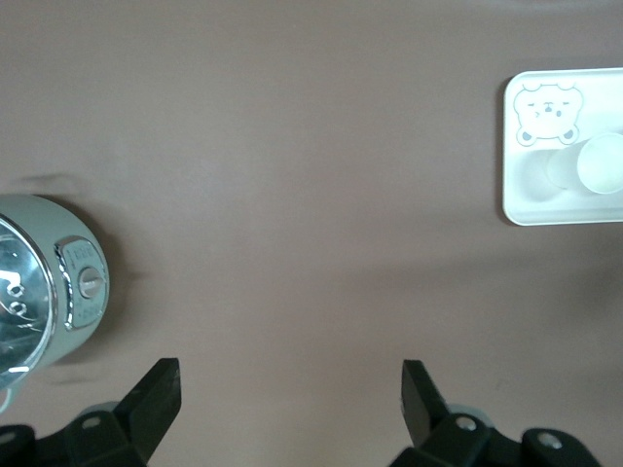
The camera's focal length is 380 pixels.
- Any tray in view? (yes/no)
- yes
